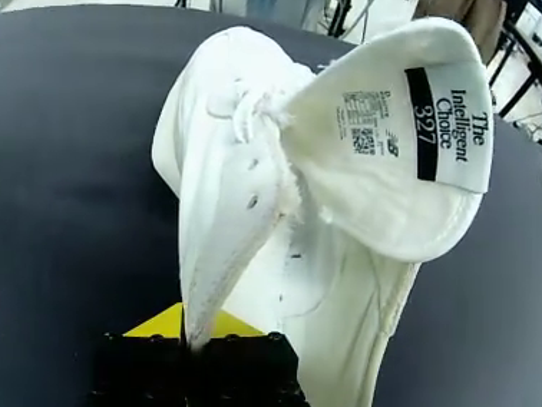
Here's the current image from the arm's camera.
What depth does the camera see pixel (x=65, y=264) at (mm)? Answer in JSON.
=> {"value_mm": 222}
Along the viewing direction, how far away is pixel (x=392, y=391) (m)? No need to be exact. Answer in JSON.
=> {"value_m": 0.24}
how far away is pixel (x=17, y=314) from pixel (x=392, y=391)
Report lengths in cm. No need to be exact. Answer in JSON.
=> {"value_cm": 36}
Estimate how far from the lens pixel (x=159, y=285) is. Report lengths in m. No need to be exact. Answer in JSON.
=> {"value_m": 0.24}
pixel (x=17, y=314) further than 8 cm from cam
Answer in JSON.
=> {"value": true}
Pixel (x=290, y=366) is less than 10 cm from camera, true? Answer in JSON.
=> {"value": true}
